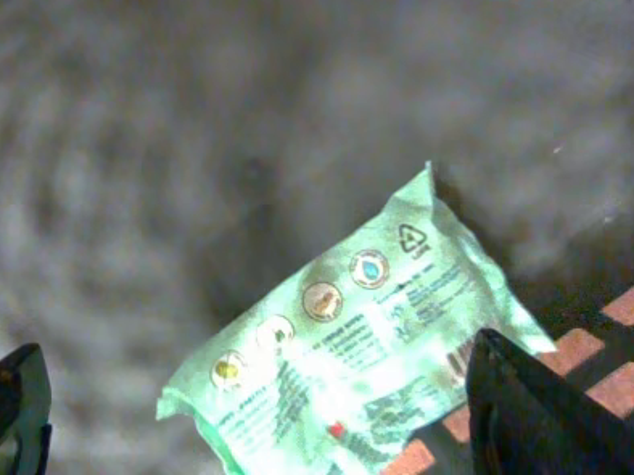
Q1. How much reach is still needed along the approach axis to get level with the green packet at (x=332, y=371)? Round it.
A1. approx. 0.04 m

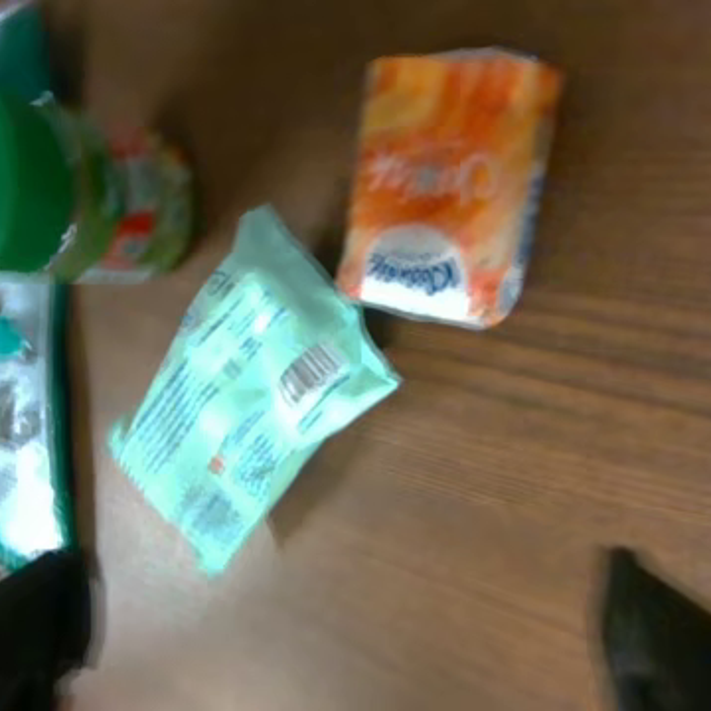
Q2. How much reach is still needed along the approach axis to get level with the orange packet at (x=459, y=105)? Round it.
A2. approx. 0.12 m

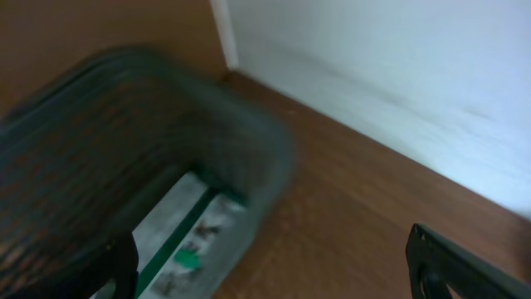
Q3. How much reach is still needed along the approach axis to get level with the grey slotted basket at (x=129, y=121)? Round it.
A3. approx. 0.32 m

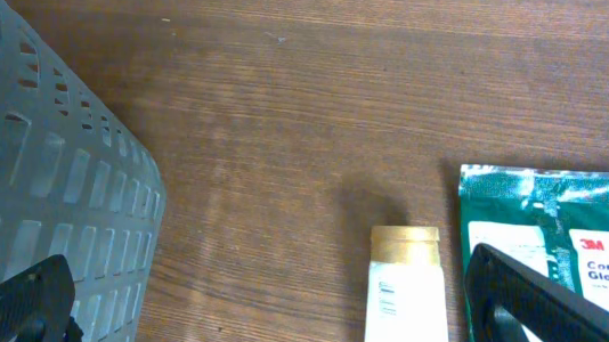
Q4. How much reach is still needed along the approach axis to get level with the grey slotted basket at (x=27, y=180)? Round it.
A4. approx. 0.05 m

